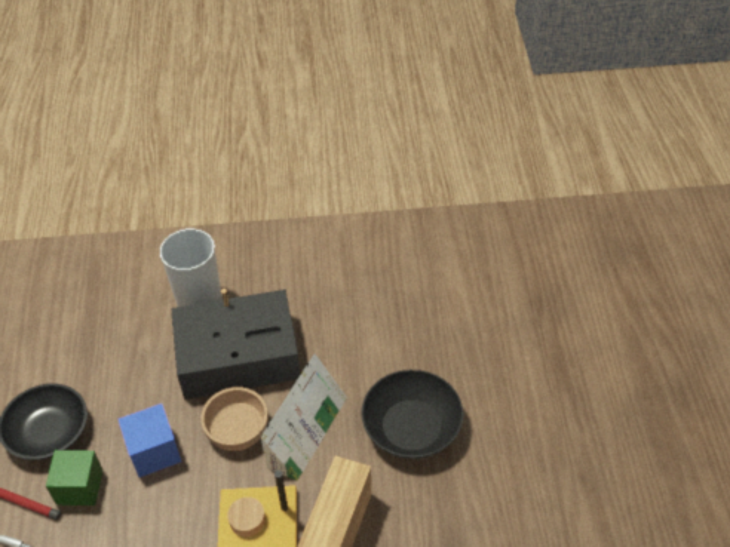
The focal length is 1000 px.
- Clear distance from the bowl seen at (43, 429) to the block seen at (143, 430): 1.6in
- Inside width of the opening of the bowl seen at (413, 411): 3.9in
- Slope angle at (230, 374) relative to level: 90°
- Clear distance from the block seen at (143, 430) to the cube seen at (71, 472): 1.2in
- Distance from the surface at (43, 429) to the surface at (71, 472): 3.6in
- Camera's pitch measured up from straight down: 40°
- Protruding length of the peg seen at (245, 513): 0.5in
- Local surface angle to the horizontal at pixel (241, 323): 1°
